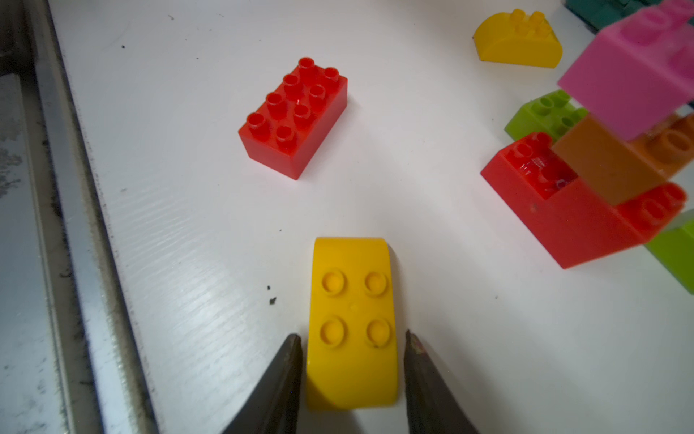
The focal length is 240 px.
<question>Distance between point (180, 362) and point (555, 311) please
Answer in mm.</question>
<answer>167 mm</answer>
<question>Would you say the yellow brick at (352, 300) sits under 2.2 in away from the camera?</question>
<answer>no</answer>
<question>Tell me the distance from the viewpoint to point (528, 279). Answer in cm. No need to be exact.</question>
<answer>12 cm</answer>
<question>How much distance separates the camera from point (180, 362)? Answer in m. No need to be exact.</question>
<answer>0.10 m</answer>
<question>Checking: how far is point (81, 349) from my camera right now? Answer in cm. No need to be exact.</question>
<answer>9 cm</answer>
